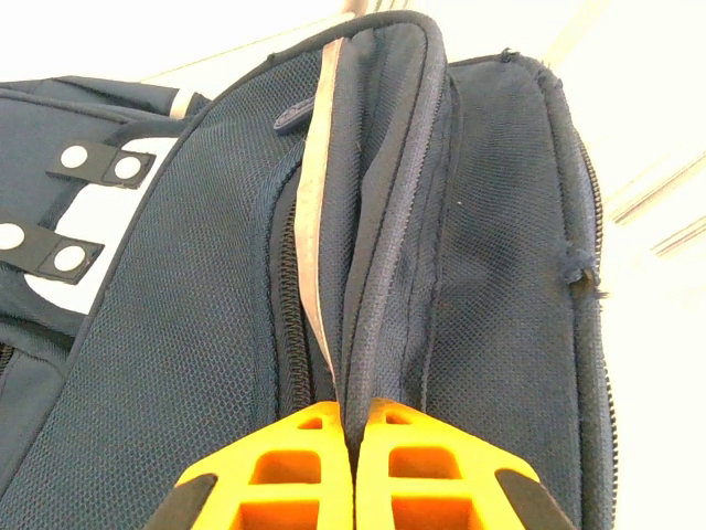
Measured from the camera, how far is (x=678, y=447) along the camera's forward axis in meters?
0.395

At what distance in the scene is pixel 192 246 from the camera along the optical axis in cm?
13.6

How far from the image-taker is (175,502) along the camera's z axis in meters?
0.057

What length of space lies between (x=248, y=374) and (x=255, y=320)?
0.014 m

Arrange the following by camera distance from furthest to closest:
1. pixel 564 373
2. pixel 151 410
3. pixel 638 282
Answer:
pixel 638 282 > pixel 151 410 > pixel 564 373

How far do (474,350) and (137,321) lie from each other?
0.334 ft

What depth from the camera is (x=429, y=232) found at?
12.2cm

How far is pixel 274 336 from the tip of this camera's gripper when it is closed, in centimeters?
3.1

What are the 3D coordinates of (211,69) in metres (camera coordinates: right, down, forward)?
(-0.147, -0.207, 0.458)

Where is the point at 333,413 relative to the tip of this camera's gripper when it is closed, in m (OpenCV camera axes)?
(-0.004, -0.005, -0.010)

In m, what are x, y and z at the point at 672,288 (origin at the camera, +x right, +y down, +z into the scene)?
(0.396, 0.032, 0.520)

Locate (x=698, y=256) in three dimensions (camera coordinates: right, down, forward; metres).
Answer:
(0.489, -0.008, 0.593)

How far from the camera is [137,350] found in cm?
13.0

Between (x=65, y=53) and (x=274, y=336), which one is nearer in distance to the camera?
(x=274, y=336)

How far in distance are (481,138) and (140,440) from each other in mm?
131

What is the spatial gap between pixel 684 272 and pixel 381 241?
2.068ft

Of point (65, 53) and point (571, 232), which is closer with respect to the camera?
point (571, 232)

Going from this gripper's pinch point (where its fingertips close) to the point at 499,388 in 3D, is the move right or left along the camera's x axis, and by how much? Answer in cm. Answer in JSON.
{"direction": "right", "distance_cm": 3.4}

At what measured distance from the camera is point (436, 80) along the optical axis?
0.287ft

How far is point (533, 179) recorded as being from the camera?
0.113m

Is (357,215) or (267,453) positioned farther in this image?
(357,215)

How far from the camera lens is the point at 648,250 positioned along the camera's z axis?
1.791 ft

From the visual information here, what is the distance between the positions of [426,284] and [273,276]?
0.137 ft

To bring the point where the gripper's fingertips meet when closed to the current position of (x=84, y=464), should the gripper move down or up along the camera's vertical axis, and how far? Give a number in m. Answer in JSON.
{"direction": "down", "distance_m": 0.023}

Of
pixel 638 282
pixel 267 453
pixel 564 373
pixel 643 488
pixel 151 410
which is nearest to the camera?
pixel 267 453

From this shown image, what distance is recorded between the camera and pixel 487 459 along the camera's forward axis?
2.57 inches

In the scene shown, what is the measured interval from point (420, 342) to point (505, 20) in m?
0.606
